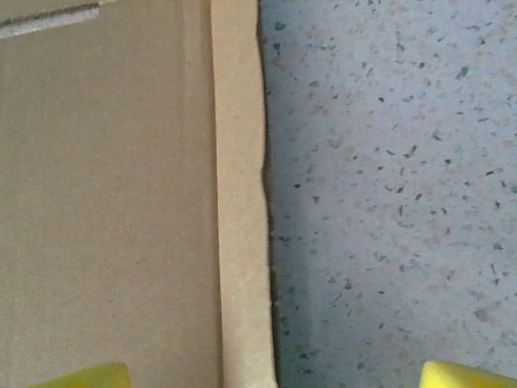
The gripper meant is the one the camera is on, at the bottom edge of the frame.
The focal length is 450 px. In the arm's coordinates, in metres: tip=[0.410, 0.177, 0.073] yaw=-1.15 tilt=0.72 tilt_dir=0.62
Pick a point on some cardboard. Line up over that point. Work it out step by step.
Cardboard: pixel (84, 208)
Spot straight below the gripper: (304, 364)
Error right in the image ≈ -0.086 m
Error up in the image ≈ 0.059 m
Image right, in the arm's axes = (cos(yaw), sin(yaw)) = (cos(-1.15), sin(-1.15)) = (0.408, -0.913)
Image up, in the arm's axes = (-sin(yaw), cos(yaw)) = (0.913, 0.408)
Move = error right · image right + error up · image up = -0.086 · (0.408, -0.913) + 0.059 · (0.913, 0.408) = (0.019, 0.103) m
Goal = tip + move = (0.410, 0.177) + (0.019, 0.103) = (0.429, 0.280) m
Distance to move = √(0.019² + 0.103²) = 0.105 m
Lined up already (within 0.02 m)? 0.105 ≥ 0.02, so no
